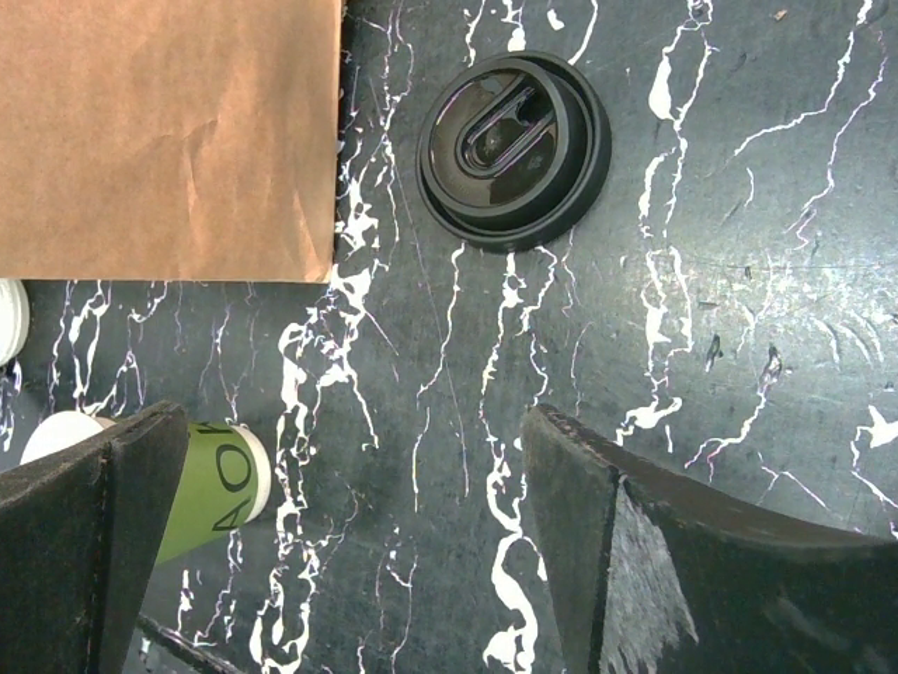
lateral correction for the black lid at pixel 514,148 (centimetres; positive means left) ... -6.8
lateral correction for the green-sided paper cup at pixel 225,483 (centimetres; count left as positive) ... 7.5
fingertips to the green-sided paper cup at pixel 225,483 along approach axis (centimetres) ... 7.0
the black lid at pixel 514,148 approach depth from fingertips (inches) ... 6.0
